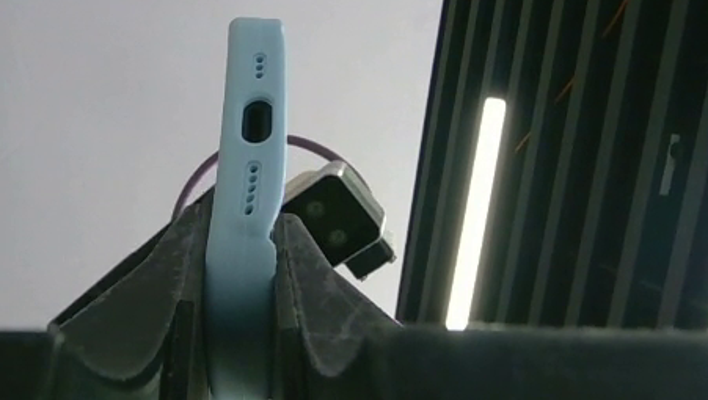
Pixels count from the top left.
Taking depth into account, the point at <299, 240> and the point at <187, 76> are 783 mm apart.
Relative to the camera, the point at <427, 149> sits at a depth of 3037 mm.
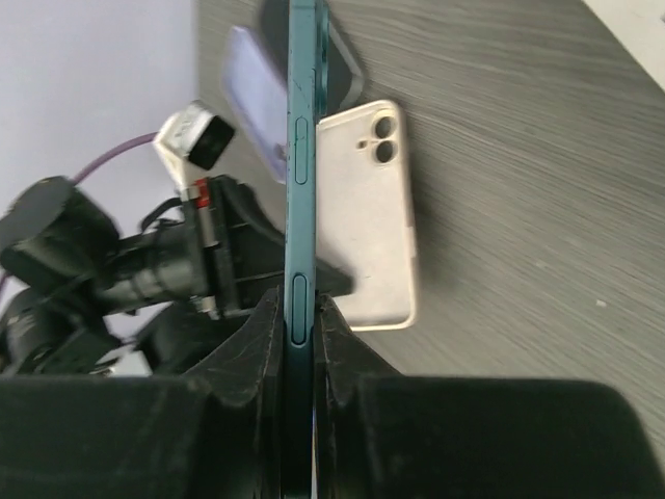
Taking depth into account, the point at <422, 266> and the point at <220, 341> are 222 mm apart.
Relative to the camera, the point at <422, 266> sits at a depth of 324 mm.
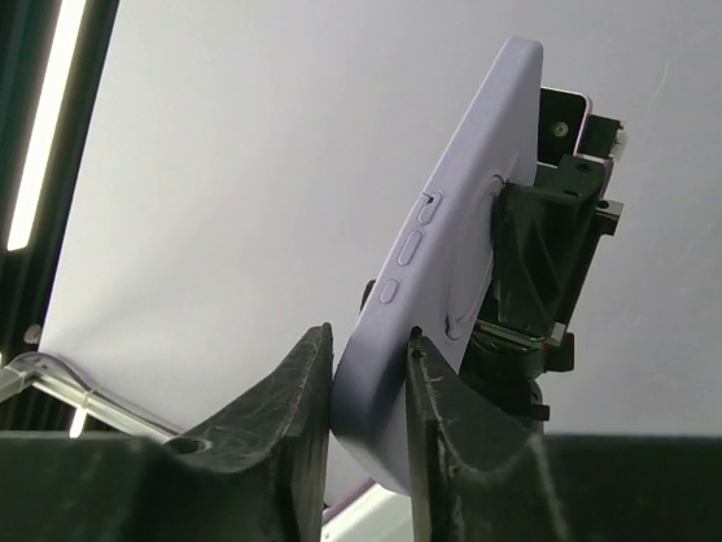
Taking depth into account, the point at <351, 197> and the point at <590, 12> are 339 mm apart.
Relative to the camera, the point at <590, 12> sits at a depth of 598 mm.
